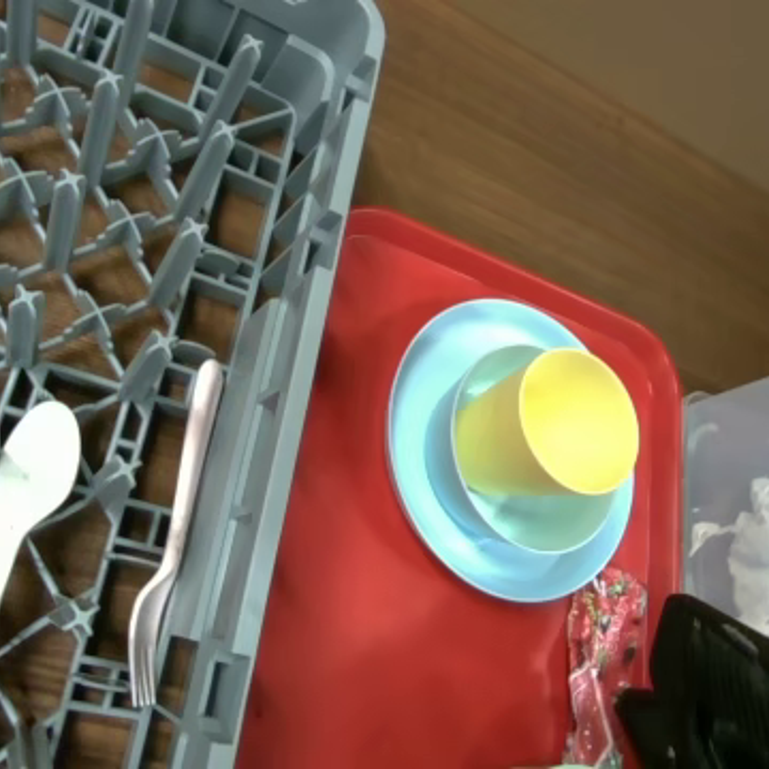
### If the next step is backing off from the red wrapper, which way, left or right in the camera image, should the gripper head? Format: JSON
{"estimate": "left"}

### If a curtain were drawn across the photo starting from the left edge, would the yellow cup be hidden before the centre is? Format: JSON
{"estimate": "no"}

